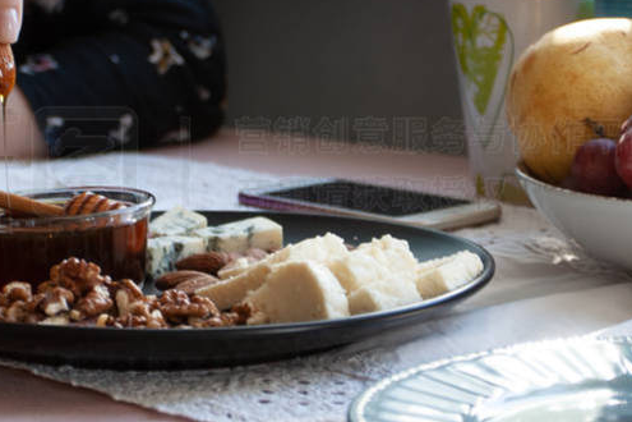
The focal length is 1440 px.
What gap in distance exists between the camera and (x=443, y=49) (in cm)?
178

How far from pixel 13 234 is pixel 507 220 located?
0.40m

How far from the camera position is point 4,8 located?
95cm

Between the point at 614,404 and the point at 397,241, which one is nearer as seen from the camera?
the point at 614,404

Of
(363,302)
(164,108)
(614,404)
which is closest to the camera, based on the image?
(614,404)

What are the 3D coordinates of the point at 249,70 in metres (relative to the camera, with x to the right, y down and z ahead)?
(-0.10, -0.20, 2.05)

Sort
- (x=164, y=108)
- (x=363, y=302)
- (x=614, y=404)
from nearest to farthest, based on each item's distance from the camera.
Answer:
(x=614, y=404)
(x=363, y=302)
(x=164, y=108)

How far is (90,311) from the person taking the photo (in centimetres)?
74

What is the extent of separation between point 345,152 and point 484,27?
341 millimetres

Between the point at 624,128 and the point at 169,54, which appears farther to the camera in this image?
the point at 169,54

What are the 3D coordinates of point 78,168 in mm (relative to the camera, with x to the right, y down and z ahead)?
(-227, -41, 1363)

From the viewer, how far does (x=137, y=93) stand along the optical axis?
1.52 meters

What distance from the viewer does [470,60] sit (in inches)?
44.3

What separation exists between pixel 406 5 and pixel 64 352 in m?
1.17

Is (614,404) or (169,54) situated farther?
(169,54)

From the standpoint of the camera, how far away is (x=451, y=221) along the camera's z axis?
3.40ft

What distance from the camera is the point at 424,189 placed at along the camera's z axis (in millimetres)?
1213

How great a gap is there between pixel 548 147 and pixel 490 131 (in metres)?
0.20

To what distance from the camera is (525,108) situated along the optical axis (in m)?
0.95

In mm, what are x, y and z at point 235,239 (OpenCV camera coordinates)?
(-51, 18, 905)

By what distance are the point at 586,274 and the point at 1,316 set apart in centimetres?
38

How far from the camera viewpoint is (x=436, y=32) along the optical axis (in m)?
1.79

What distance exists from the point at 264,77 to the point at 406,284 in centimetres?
129
